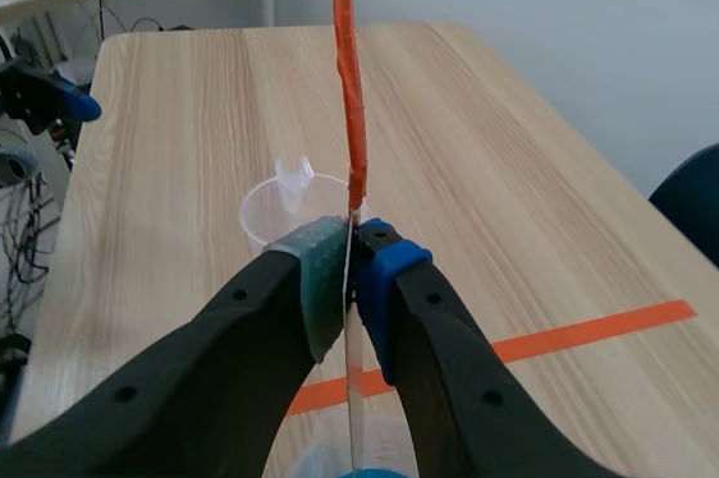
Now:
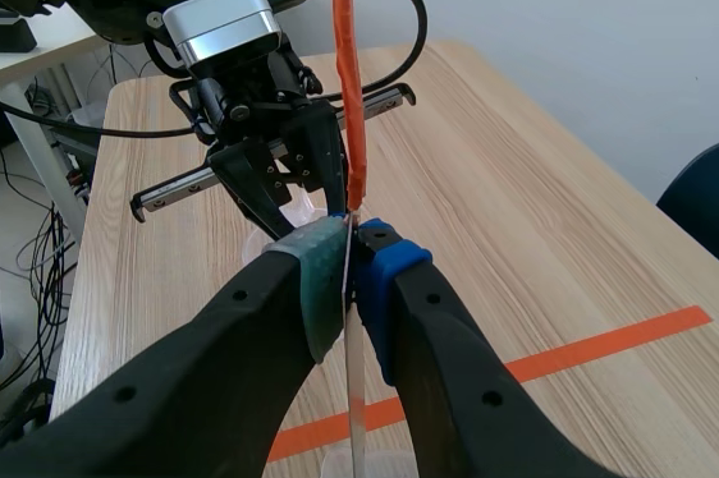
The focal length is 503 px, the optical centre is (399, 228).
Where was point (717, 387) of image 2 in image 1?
[698, 379]
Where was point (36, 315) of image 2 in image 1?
[7, 271]
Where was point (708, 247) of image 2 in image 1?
[694, 246]
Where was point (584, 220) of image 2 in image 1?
[578, 209]
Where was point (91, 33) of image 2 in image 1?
out of view
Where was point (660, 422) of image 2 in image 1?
[642, 408]
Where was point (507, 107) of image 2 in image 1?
[507, 94]
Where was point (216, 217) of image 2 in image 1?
[209, 179]
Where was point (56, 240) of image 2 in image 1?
[33, 196]
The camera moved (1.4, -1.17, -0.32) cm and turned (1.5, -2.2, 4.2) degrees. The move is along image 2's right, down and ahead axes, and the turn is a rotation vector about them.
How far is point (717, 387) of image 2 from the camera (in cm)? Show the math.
Same point in image 1: (698, 379)
Lens distortion: small
Corrected for the turn = (698, 379) rotated by (-1.5, 2.2, -4.2) degrees = (738, 374)
Parallax in x = 738 - 717 = 21 px
Pixels from centre = 738 - 399 = 339 px
Depth = (focal length · move right - pixels from centre · move ahead) / parallax = (503 · 1.4 - 339 · (-0.32)) / 21 = (704.2 - (-108.48)) / 21 = 812.68 / 21 = 38.7 cm
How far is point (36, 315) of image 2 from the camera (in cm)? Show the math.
Same point in image 1: (7, 271)
Lens distortion: too large to triangulate
Depth ≈ 130.0 cm
